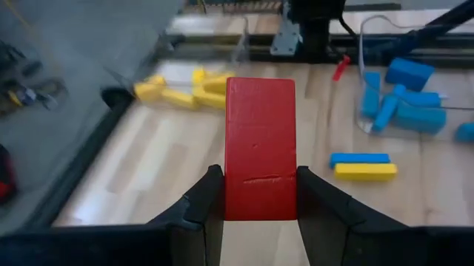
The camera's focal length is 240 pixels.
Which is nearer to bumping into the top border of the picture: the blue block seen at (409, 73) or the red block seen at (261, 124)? the blue block
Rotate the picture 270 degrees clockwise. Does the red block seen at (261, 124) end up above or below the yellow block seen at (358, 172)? below
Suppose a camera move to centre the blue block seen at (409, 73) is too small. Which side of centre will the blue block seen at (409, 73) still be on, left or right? right
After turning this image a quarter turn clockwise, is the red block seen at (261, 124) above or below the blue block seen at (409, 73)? above
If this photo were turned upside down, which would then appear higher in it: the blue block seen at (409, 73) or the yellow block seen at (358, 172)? the yellow block
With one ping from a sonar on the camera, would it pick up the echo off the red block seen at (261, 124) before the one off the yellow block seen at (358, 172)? yes
